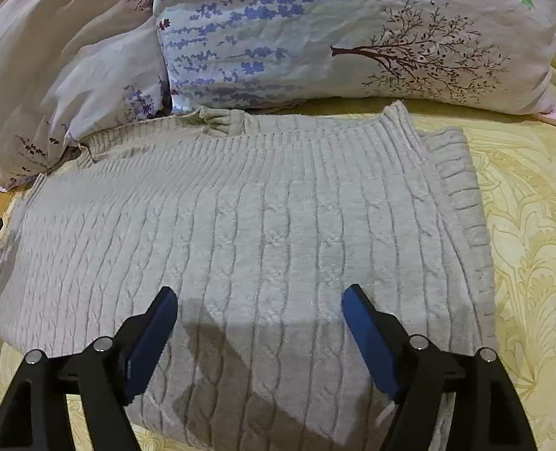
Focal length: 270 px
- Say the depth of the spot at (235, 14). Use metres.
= 0.133
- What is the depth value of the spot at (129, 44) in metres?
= 0.173
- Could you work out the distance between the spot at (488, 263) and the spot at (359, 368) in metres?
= 0.081
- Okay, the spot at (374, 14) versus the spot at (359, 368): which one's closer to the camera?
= spot at (359, 368)
